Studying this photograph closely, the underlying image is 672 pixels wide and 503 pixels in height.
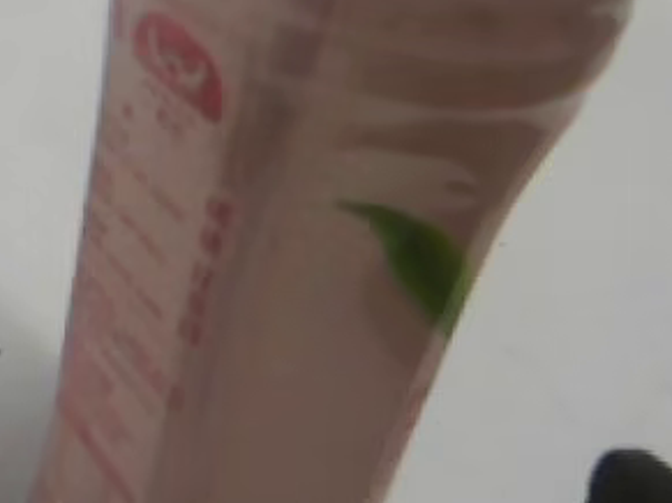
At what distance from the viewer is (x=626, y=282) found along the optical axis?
0.339 metres

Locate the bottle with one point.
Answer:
(326,218)

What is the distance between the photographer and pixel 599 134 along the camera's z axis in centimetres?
40.0

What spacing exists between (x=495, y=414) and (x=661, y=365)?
0.191ft

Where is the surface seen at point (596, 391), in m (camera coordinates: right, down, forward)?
(0.066, 0.035, 0.299)

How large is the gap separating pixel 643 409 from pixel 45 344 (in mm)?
151

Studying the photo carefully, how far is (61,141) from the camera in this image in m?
0.334

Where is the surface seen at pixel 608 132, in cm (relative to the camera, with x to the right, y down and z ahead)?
(9.4, -4.1, 40.3)

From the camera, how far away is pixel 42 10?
1.274 feet

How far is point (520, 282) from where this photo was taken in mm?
324

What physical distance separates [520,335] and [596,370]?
0.021m

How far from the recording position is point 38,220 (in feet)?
0.995

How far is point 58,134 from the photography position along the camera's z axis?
1.102 feet

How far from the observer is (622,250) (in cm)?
35.2
